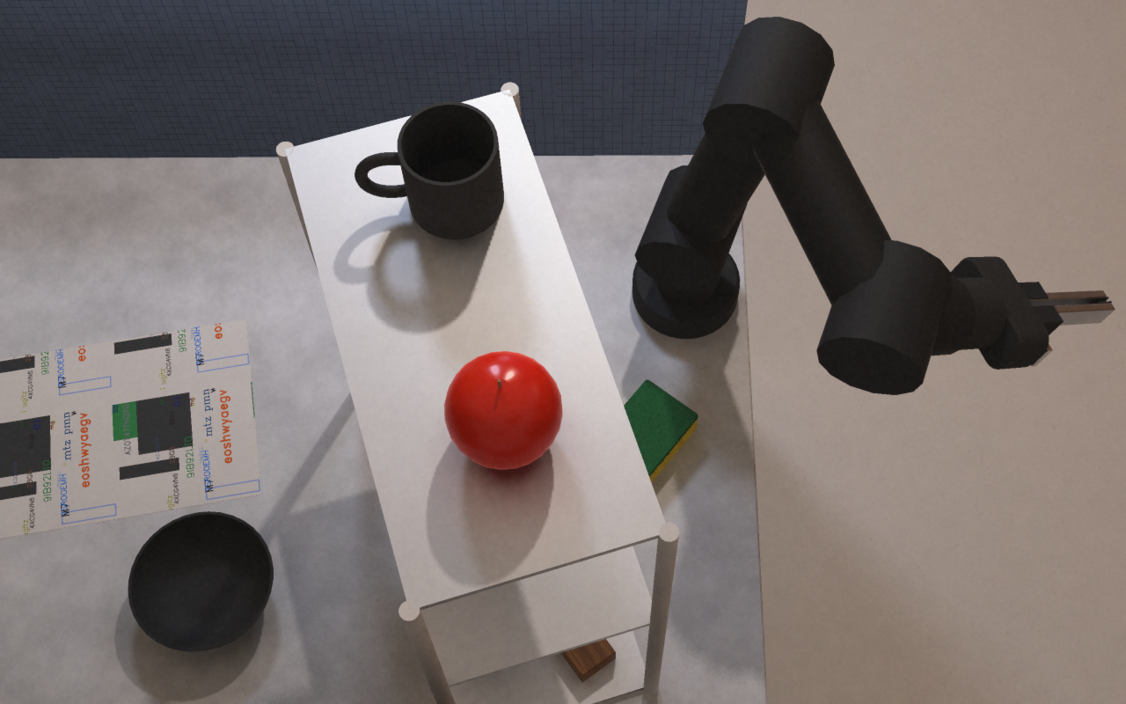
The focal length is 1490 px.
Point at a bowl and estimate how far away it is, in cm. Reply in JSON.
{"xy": [201, 582], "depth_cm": 150.5}
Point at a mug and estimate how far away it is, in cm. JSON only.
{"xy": [444, 157], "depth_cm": 119.0}
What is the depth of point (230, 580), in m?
1.505
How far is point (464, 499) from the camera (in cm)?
106.9
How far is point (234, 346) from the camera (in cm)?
162.9
